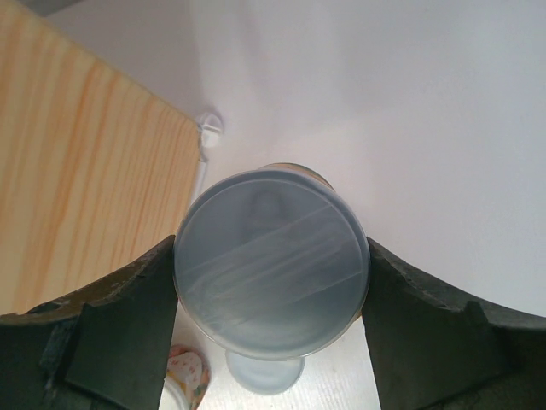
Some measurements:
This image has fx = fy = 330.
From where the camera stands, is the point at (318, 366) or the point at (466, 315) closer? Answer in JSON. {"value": "point at (466, 315)"}
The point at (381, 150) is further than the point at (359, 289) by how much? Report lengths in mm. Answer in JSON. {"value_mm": 209}
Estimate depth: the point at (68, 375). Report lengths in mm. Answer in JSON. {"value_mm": 61}
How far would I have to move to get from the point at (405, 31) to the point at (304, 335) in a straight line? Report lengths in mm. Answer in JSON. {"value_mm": 322}
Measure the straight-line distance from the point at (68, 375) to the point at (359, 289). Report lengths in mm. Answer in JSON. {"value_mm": 92}
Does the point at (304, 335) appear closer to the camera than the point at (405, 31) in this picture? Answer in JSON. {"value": true}
